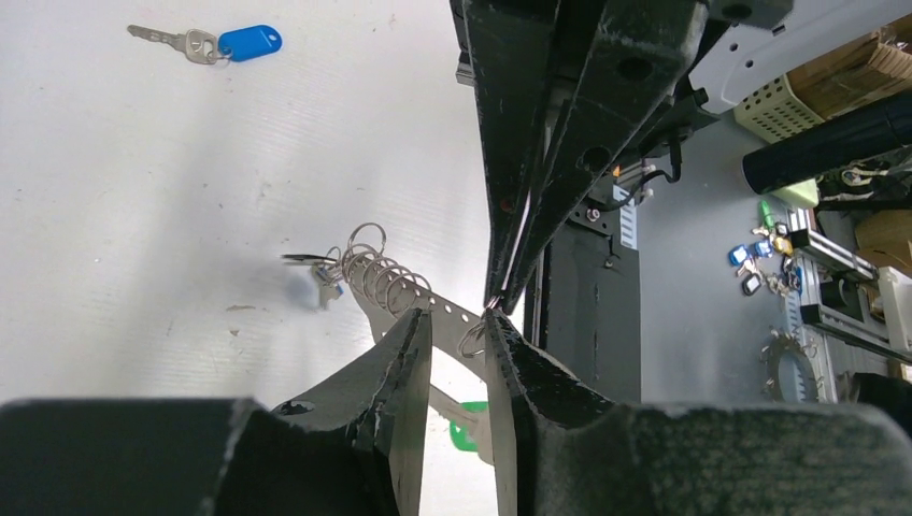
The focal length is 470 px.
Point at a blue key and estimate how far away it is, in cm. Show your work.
Location: (245, 43)
Edge pixels: (220, 50), (279, 35)
Size in pixels = √((279 - 220)² + (50 - 35)²) = 61 px
Physical size ≈ 4.6 cm
Distance = focal length · physical size / size in pixels = 470 · 4.6 / 61 = 35.4 cm
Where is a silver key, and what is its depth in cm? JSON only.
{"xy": [195, 43], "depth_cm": 32.8}
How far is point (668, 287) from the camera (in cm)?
55.1
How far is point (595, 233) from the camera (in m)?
0.502
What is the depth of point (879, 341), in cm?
78.5
